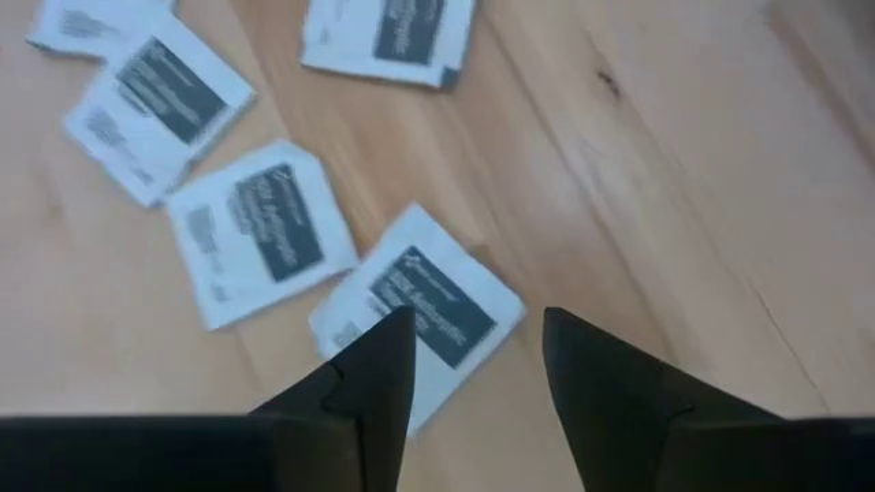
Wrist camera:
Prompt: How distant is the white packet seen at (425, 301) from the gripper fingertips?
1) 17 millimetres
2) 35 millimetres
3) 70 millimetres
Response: 2) 35 millimetres

